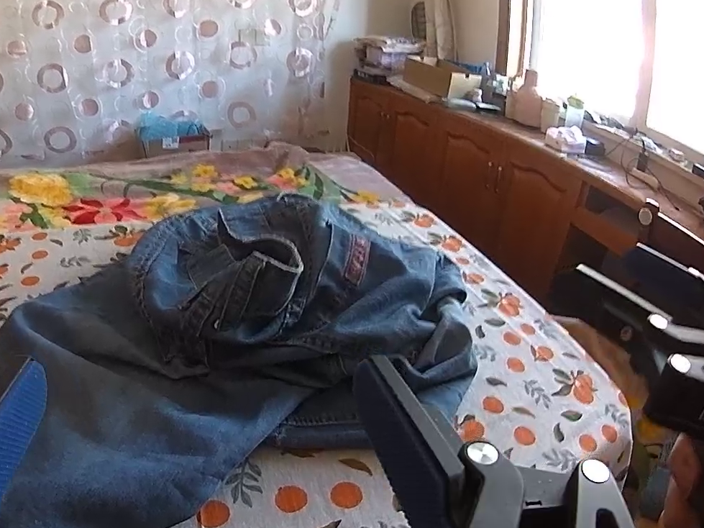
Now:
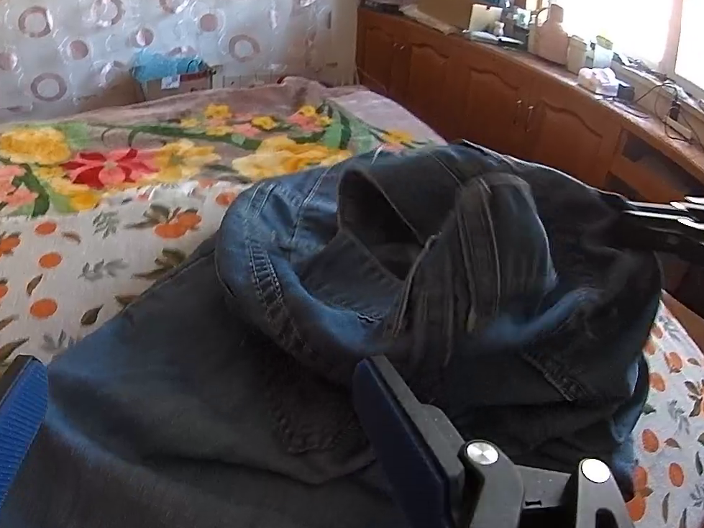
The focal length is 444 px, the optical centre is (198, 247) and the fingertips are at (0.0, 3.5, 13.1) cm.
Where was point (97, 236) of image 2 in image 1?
[74, 242]
